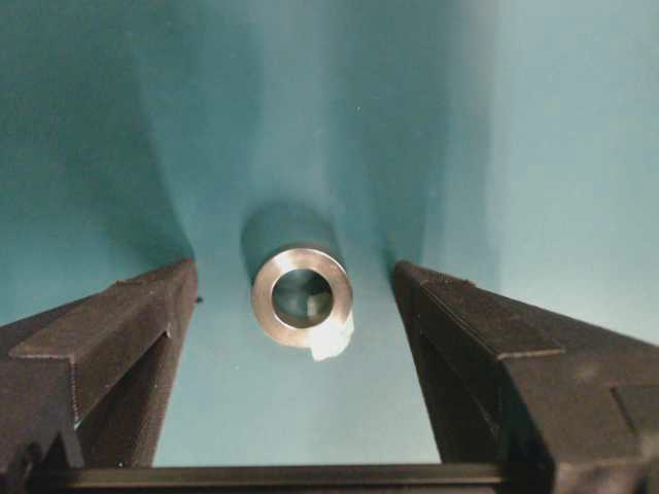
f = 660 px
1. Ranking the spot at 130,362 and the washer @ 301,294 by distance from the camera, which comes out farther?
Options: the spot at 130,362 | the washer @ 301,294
the washer @ 301,294
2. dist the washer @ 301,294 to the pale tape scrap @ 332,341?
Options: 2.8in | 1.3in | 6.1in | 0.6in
0.6in
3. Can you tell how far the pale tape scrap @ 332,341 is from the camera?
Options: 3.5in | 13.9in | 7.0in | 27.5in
7.0in
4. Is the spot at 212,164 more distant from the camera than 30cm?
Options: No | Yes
No
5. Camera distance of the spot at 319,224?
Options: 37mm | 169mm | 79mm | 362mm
169mm
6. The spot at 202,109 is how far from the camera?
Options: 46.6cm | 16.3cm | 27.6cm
16.3cm
